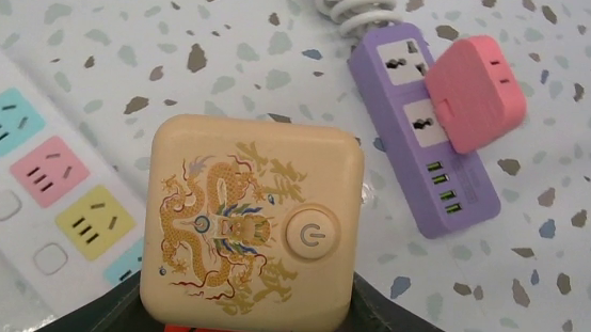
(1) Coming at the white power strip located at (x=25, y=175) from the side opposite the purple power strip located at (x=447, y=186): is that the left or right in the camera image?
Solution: Left
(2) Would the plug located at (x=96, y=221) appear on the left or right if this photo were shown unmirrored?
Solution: Left
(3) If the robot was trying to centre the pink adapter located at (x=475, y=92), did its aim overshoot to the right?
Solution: No
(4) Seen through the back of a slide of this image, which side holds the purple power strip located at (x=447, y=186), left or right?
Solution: Left
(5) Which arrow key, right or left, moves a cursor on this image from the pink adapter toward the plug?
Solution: Left
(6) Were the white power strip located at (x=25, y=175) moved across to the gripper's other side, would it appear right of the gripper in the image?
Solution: Yes
